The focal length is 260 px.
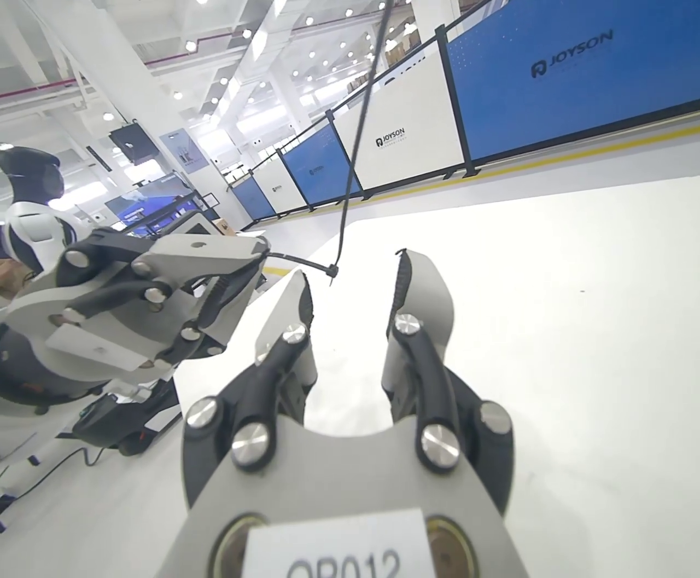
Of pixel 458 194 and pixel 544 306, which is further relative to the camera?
pixel 458 194

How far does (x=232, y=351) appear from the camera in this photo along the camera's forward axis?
1.488 ft

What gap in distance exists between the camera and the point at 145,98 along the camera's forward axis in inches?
153.51

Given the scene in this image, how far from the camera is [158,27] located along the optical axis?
450.2 centimetres

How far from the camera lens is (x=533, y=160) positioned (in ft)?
6.343

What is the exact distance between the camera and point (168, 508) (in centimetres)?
108.1

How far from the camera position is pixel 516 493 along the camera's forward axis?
155 millimetres

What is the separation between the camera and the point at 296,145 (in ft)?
11.168

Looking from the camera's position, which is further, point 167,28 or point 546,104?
point 167,28

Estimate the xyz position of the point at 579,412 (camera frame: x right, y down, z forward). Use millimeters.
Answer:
(159, 94, 174)

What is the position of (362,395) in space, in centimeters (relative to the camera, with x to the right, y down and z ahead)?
(1.0, 12.5, 26.3)

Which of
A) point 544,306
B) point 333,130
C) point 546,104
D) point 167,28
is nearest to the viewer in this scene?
point 544,306

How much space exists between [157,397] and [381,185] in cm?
288.8

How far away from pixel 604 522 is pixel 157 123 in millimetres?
5806

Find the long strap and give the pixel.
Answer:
(360,126)

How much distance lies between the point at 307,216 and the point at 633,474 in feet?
12.783

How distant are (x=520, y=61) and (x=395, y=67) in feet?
3.199

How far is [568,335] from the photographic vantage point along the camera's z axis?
0.217 m
